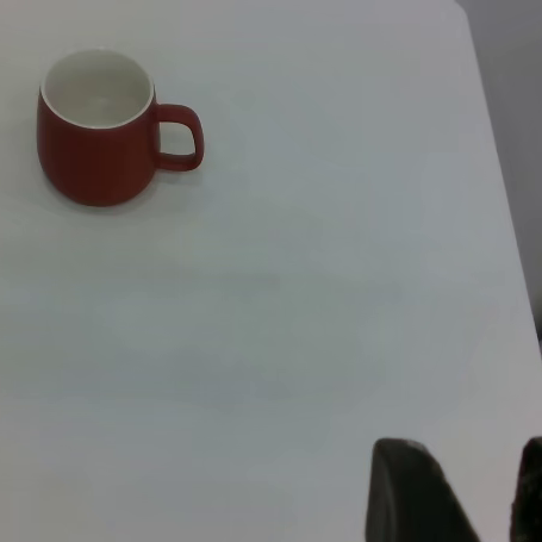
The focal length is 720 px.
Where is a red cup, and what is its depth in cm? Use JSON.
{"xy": [98, 149], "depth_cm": 50.1}
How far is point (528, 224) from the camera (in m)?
0.988
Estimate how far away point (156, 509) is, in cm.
45.3
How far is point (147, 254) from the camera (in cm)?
54.7
